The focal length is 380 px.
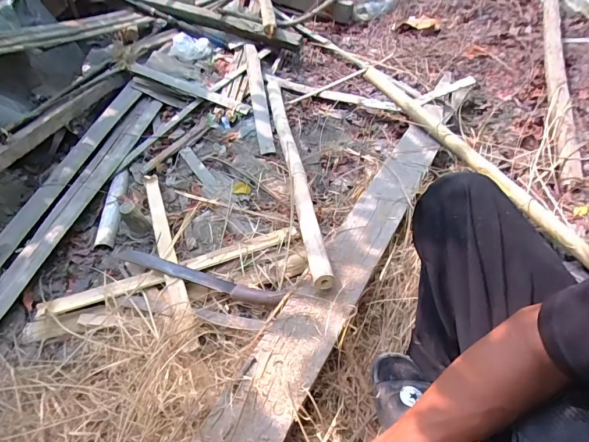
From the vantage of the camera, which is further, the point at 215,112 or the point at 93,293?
the point at 215,112

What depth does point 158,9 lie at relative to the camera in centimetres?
162.9

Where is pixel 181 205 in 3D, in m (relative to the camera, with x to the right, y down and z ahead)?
(-0.307, -0.044, 1.045)

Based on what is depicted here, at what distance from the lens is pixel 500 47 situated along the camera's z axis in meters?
1.28

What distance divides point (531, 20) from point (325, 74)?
76.0 cm

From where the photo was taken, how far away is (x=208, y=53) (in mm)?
1565

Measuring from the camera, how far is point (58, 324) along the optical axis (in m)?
0.80

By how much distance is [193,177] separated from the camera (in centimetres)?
109.0

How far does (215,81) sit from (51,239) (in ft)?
2.63

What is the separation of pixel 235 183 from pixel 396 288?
51.0 cm

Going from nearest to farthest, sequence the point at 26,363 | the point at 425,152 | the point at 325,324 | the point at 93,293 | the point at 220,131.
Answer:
the point at 325,324 < the point at 26,363 < the point at 93,293 < the point at 425,152 < the point at 220,131

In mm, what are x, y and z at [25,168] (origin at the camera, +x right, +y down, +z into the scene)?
(-856, -168, 1223)

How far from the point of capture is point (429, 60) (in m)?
1.33

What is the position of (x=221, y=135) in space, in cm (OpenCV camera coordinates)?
(-22.8, -26.6, 119.7)

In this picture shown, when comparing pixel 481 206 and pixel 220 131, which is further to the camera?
pixel 220 131

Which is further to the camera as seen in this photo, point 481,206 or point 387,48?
point 387,48

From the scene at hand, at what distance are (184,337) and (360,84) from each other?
1.00 m

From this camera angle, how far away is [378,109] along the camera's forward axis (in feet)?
3.81

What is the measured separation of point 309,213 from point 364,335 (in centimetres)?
26.0

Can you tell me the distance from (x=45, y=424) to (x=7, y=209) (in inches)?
28.56

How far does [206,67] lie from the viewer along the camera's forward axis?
1487 millimetres

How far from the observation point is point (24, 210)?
3.256 ft

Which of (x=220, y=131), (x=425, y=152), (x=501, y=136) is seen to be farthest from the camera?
(x=220, y=131)
